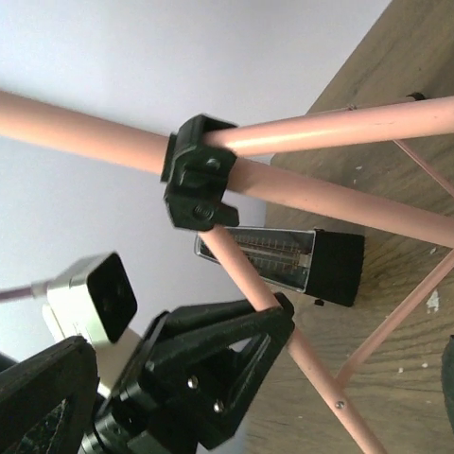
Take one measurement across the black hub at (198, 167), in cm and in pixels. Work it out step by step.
Actual size ≈ 5.2 cm
Opposite edges: (197, 115), (201, 230)
Size in pixels = √((201 − 197)² + (230 − 115)²) = 115 px
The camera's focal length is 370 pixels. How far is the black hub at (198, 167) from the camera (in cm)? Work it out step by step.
Depth = focal length × actual size / size in pixels = 370 × 5.2 / 115 = 16.7 cm
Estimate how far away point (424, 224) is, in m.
0.21
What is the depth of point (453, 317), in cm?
31.6
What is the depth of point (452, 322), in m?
0.32
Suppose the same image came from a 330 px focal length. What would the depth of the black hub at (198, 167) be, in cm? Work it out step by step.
Depth = focal length × actual size / size in pixels = 330 × 5.2 / 115 = 14.9 cm
